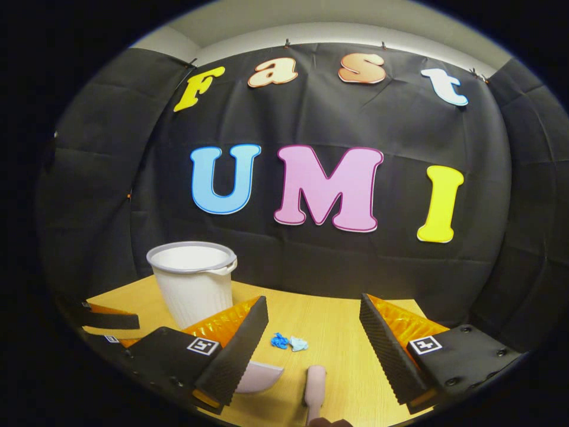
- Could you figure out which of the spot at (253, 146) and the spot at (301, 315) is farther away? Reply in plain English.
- The spot at (253, 146) sits farther back.
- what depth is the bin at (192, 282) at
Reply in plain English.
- That's 304mm.
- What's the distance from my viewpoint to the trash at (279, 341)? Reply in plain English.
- Its depth is about 347mm.
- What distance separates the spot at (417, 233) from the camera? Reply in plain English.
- I'd estimate 482mm.
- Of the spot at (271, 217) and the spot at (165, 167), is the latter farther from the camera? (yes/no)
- yes
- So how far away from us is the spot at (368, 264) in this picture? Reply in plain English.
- The camera is 535mm from the spot at (368, 264).
